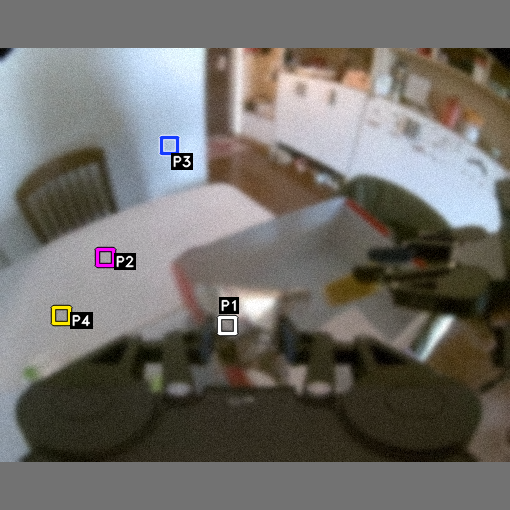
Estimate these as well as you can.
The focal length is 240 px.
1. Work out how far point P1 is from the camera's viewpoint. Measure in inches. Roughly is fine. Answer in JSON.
{"estimate_in": 5}
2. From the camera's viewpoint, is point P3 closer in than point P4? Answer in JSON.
{"estimate": false}
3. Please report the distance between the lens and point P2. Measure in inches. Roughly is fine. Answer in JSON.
{"estimate_in": 13}
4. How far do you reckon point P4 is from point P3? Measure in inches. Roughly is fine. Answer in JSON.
{"estimate_in": 37}
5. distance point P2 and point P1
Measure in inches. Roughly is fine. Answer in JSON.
{"estimate_in": 12}
